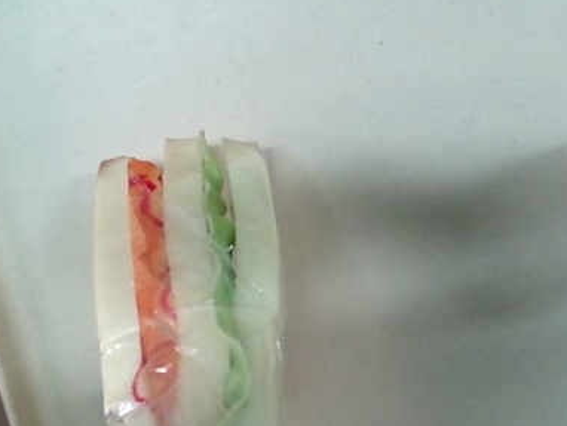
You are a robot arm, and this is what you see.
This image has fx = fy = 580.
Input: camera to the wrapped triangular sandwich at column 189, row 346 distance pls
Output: 12.5 cm.
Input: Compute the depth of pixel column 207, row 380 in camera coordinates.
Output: 12.0 cm.
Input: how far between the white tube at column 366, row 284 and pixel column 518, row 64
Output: I can't answer that: there isn't a white tube in the photo.
